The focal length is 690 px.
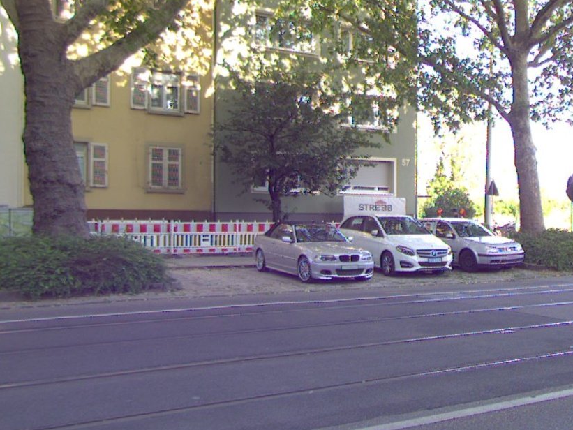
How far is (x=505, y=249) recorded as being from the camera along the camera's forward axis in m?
18.4

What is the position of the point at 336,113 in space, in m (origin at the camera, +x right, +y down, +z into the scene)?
(2.27, -4.34, 30.62)

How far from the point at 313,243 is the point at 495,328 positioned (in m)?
8.39

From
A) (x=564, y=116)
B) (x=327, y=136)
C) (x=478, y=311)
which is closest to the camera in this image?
(x=478, y=311)

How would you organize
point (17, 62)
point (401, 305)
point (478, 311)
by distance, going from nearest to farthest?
point (478, 311) → point (401, 305) → point (17, 62)

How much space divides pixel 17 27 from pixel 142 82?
12.8 metres

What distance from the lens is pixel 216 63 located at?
1115 inches

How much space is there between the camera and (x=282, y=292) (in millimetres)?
12806

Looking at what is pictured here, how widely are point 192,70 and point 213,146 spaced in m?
3.02

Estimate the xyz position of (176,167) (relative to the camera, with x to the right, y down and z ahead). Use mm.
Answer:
(-4233, -1824, 28207)

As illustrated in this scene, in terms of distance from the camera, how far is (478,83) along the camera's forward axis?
2239cm

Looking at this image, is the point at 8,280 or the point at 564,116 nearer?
the point at 8,280

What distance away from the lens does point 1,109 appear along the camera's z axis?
25.4 m

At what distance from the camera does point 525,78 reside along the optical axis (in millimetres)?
25504

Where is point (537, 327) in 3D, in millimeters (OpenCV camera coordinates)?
(3077, 1320, 8081)

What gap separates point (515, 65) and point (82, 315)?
1447 cm

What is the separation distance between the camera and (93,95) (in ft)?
87.8

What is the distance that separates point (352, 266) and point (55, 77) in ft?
24.3

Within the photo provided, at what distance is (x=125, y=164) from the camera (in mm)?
27354

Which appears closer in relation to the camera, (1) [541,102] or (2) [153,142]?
(1) [541,102]

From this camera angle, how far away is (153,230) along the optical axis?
2147cm

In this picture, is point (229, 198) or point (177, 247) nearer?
point (177, 247)

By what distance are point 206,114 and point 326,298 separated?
18.3 meters
